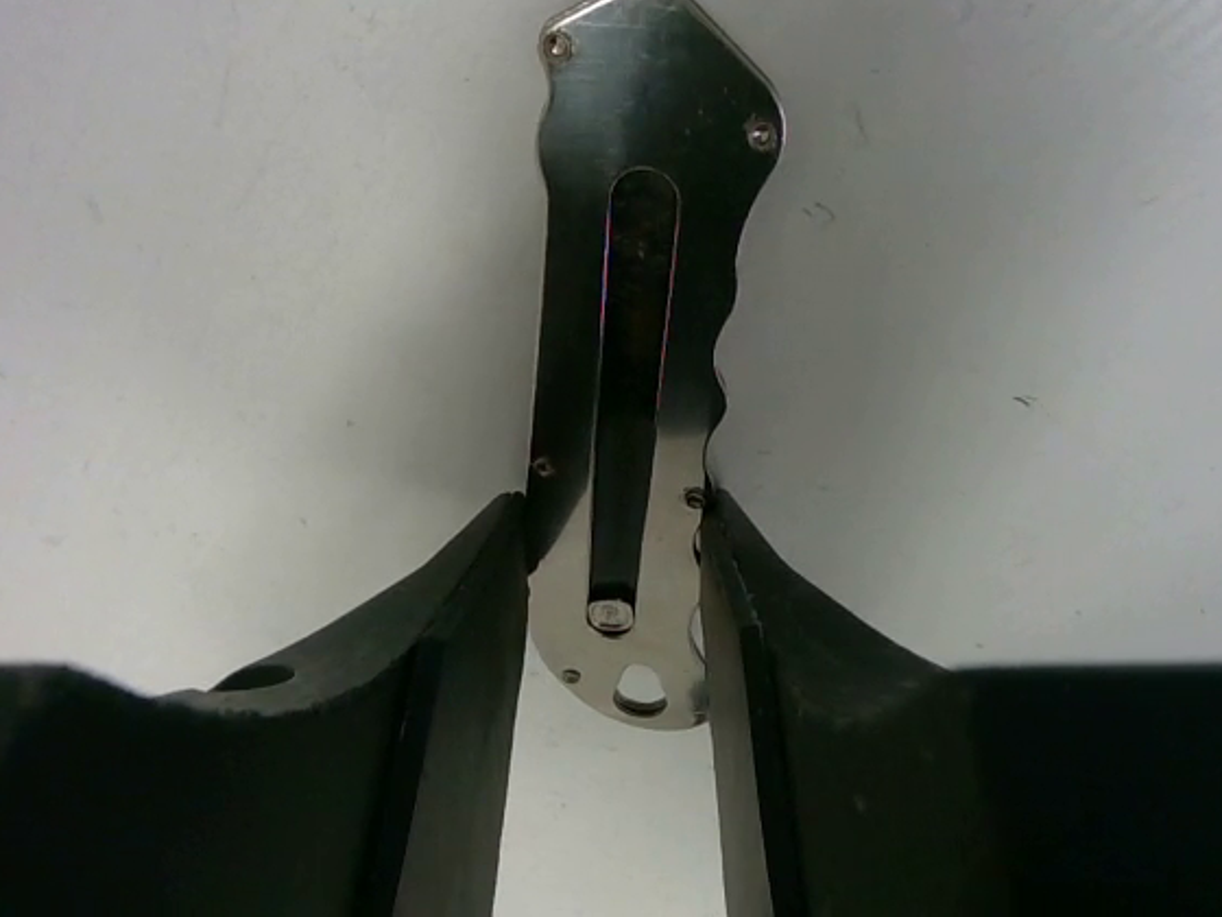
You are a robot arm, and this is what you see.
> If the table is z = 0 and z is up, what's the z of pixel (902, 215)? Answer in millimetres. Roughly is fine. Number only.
0
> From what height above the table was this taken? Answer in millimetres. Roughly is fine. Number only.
105
